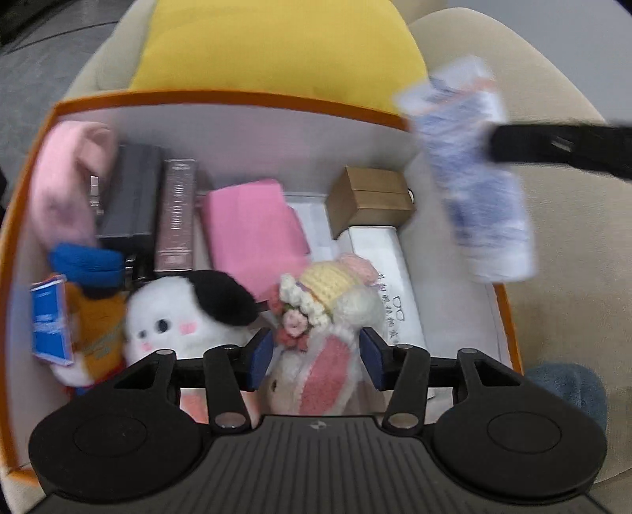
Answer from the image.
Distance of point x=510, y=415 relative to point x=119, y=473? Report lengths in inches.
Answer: 3.4 inches
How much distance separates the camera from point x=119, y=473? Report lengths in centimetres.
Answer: 3.6 centimetres
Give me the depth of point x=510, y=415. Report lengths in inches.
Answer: 2.1 inches
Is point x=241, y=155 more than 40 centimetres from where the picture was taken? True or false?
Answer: false
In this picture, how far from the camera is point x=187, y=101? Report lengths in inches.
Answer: 6.9 inches
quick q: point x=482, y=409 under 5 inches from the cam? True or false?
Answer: true
